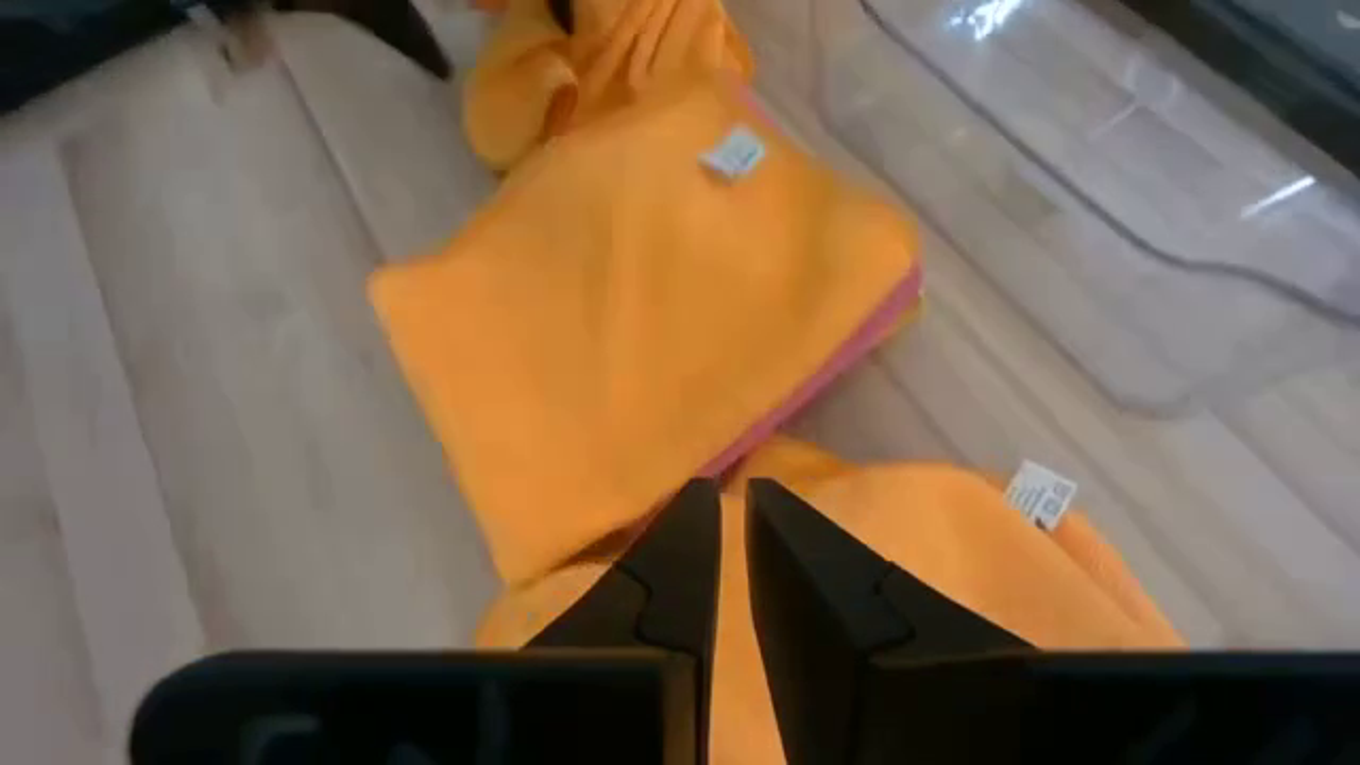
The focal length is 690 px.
Q: How wide must the gripper open to fit around the orange towel near (649,298)? In inches, please.
A: Around 7.5 inches
Q: Find which of the cloth near (1050,583) and the orange towel near (649,298) lies farther from the camera.
A: The orange towel
